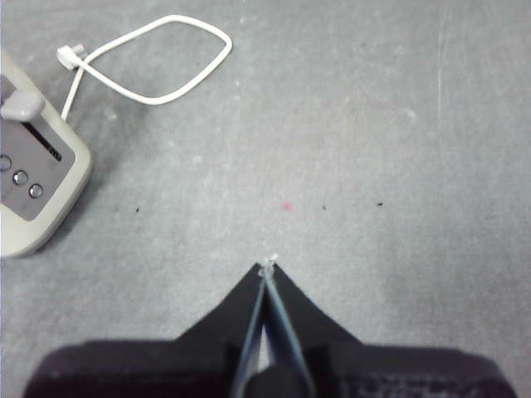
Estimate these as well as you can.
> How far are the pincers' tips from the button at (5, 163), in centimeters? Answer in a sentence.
That's about 29.2 cm.
